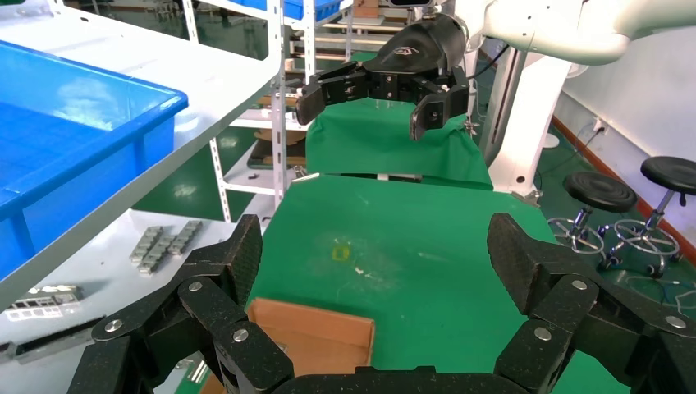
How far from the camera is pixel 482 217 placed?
78.0 cm

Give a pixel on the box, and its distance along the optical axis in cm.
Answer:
(315, 336), 51.4 cm

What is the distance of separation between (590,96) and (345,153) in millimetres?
2692

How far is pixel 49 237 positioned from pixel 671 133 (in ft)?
9.79

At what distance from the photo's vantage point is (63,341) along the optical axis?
1.974 feet

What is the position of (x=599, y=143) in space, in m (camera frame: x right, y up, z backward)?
(1.999, 0.465, -2.824)

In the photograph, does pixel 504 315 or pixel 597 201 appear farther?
pixel 597 201

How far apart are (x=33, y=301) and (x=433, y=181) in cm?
114.0

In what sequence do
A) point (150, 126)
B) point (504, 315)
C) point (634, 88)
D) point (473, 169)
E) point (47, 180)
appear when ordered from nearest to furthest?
1. point (47, 180)
2. point (150, 126)
3. point (504, 315)
4. point (473, 169)
5. point (634, 88)

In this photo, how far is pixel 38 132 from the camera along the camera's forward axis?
1.167 ft

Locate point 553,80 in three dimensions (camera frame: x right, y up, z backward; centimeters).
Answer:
(92.5, 54.6, -160.1)

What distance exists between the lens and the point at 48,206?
231mm

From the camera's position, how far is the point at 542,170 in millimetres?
2812

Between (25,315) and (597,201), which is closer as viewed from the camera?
(25,315)

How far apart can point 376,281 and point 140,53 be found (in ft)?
1.71

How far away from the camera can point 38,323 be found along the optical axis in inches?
25.32

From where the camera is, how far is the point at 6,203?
0.643 ft

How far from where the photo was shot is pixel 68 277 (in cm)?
73.9
